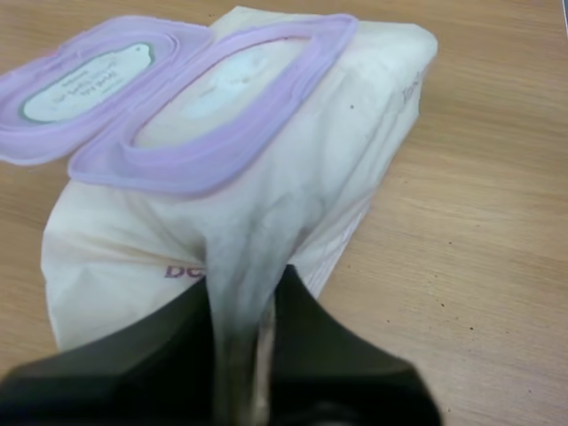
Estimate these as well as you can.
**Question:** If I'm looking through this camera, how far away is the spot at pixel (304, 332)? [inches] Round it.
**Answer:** 3

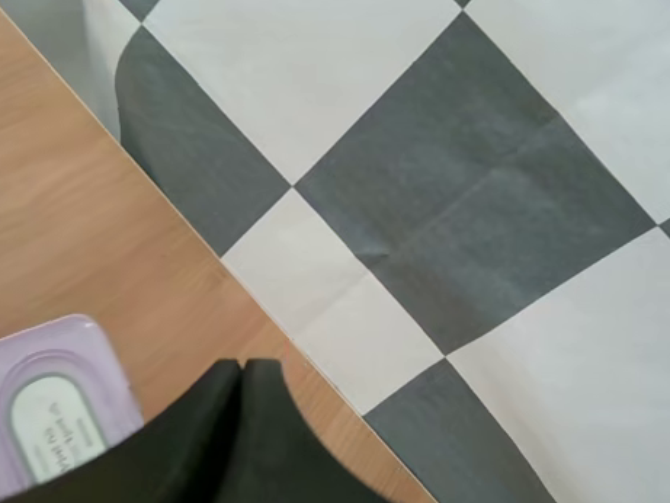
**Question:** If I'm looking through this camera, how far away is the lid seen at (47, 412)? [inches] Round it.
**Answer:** 9

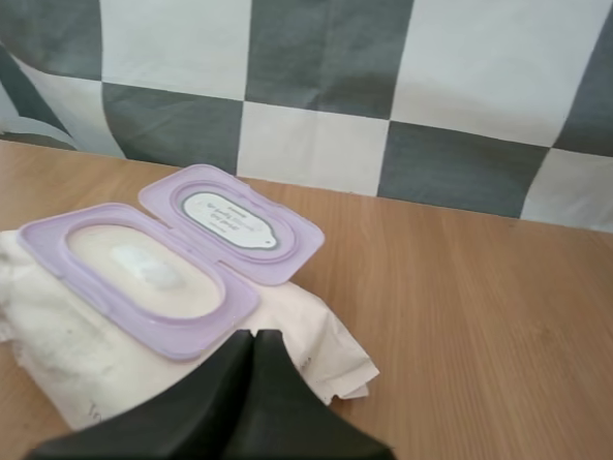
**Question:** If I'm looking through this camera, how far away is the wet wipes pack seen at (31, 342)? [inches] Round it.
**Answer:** 7

